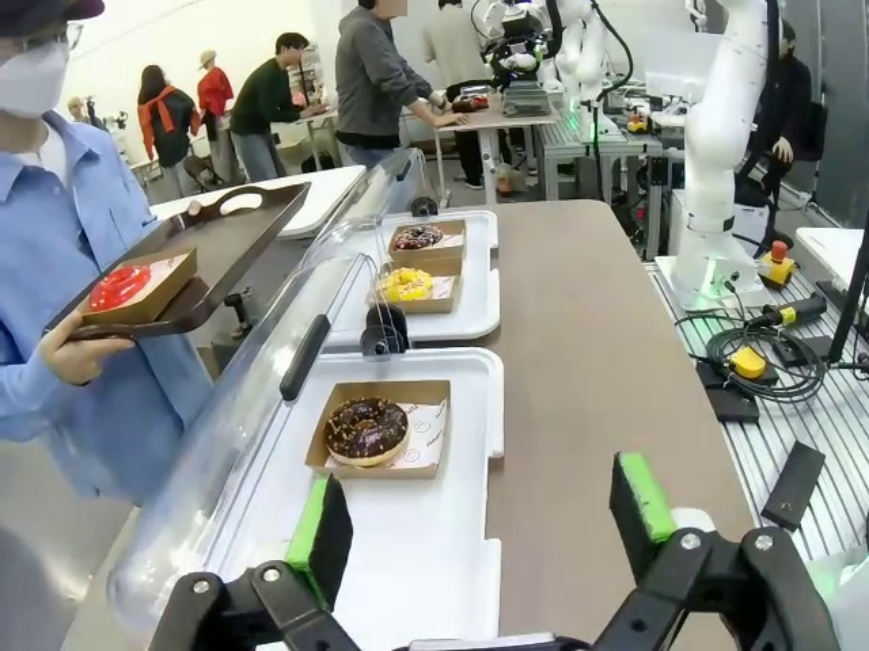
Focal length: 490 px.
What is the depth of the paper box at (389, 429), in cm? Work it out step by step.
Physical span: about 14.6 cm
Edge pixels: (317, 429), (448, 429)
Apparent span = 448 - 317 = 131 px
Depth = focal length * physical span / apparent span = 490 * 14.6 / 131 = 54.6 cm
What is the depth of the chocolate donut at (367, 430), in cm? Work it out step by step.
Physical span: about 9.0 cm
Edge pixels: (325, 431), (406, 431)
Apparent span = 406 - 325 = 81 px
Depth = focal length * physical span / apparent span = 490 * 9.0 / 81 = 54.4 cm
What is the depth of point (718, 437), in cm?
47.3
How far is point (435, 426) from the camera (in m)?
0.541
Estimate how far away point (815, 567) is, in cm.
42.3
